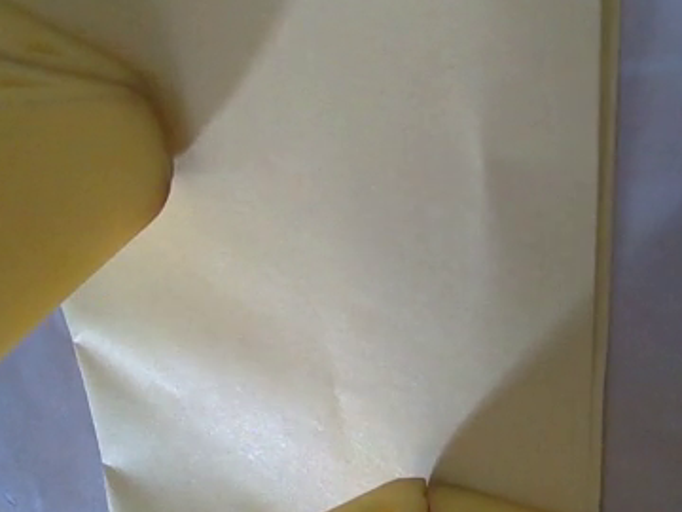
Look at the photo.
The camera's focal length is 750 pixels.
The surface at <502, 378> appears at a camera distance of 77 mm.
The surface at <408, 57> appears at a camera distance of 72 mm.
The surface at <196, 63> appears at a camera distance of 93 mm.
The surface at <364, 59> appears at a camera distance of 76 mm.
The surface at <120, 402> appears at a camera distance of 139 mm.
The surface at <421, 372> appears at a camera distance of 85 mm.
